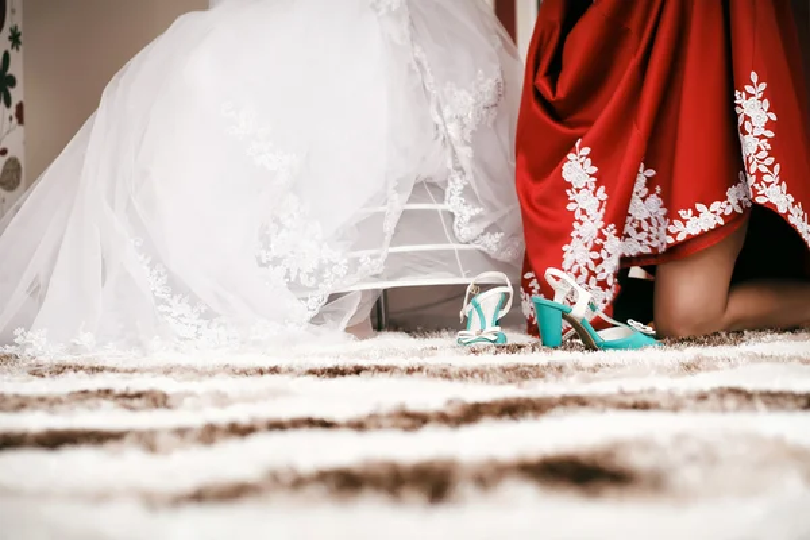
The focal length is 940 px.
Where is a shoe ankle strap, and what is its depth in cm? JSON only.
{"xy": [566, 289], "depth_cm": 159.6}
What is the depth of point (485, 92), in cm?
190.8
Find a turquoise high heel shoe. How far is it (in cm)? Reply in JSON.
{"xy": [581, 320], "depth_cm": 154.0}
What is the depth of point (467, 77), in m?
1.89
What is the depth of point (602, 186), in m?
1.74
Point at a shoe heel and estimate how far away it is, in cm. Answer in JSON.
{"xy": [550, 324], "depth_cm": 158.3}
